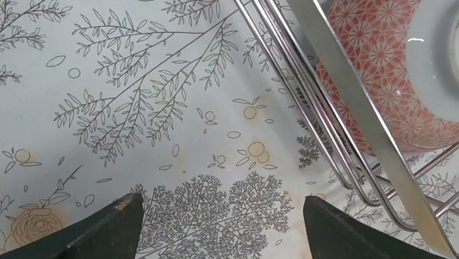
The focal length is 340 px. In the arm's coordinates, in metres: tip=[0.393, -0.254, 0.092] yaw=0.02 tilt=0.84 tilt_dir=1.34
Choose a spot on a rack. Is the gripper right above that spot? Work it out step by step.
Rack: pixel (431, 230)
Spot straight below the gripper: (195, 182)
Error right in the image ≈ 0.072 m
Error up in the image ≈ -0.006 m
Image right, in the arm's axes = (cos(yaw), sin(yaw)) = (cos(0.02), sin(0.02)) = (1.000, 0.020)
Image up, in the arm's axes = (-sin(yaw), cos(yaw)) = (-0.020, 1.000)
Move = error right × image right + error up × image up = 0.072 × (1.000, 0.020) + (-0.006) × (-0.020, 1.000) = (0.072, -0.005) m
New position = tip + move = (0.393, -0.254) + (0.072, -0.005) = (0.465, -0.259) m
Length of the move = √(0.072² + (-0.005)²) = 0.072 m
Lined up (within 0.02 m)? 0.072 ≥ 0.02, so no
